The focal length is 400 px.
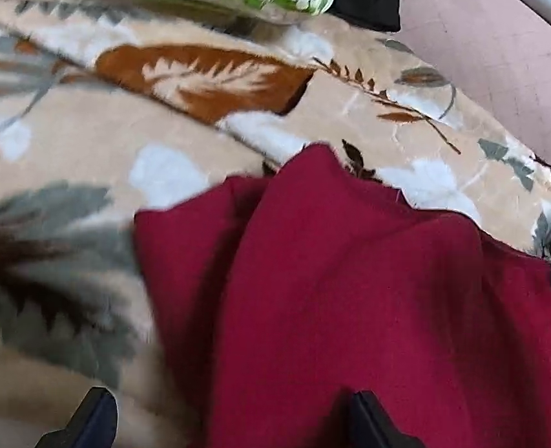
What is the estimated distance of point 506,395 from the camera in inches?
6.21

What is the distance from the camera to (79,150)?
0.666 feet

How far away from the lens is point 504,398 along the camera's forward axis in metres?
0.16

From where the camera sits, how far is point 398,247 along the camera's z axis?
17.5 centimetres

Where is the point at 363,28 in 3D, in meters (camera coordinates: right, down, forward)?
(0.103, -0.225, 0.410)

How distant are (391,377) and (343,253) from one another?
0.06m

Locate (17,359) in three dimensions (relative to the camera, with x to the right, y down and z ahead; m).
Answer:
(-0.098, 0.048, 0.121)

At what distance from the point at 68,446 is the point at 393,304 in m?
0.12

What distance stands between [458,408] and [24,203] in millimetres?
224

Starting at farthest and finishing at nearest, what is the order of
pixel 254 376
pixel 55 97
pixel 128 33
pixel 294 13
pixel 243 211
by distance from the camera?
pixel 294 13 → pixel 128 33 → pixel 55 97 → pixel 243 211 → pixel 254 376

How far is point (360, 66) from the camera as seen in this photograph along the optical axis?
0.42 m

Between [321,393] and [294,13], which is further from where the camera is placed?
[294,13]

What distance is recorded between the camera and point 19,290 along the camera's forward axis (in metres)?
0.14

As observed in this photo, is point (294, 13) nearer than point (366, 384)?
No

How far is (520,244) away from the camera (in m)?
0.33

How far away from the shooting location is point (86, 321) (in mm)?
141

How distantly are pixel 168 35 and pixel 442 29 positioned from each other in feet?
1.04

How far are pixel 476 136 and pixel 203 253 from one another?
407 mm

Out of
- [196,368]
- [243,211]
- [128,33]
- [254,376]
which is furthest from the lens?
[128,33]

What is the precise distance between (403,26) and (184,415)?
0.45m

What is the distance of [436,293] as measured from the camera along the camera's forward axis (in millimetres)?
175

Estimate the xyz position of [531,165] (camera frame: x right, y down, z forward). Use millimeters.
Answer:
(326, -90, 431)

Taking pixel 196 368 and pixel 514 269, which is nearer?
pixel 196 368
